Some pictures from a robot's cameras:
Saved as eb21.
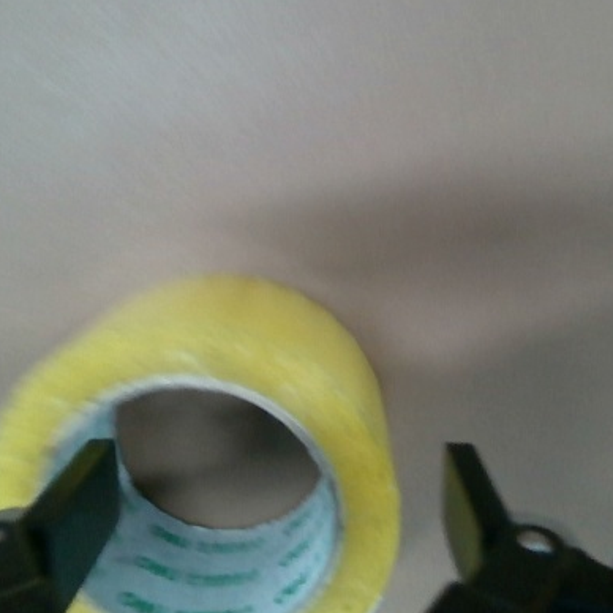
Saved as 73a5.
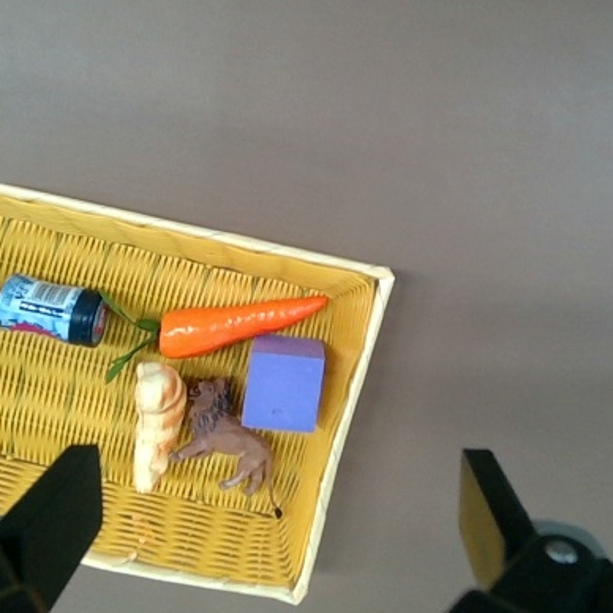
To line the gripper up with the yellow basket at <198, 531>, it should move 0.100 meters to the left and 0.239 meters down.
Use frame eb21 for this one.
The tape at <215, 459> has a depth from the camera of 0.210 meters.
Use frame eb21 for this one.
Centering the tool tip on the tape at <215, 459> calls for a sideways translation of 0.027 meters to the left.
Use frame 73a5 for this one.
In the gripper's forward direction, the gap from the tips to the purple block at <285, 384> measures 0.314 meters.
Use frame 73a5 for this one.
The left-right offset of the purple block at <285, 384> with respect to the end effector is 0.020 meters to the left.
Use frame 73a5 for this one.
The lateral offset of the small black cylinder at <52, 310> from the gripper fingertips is 0.207 meters to the left.
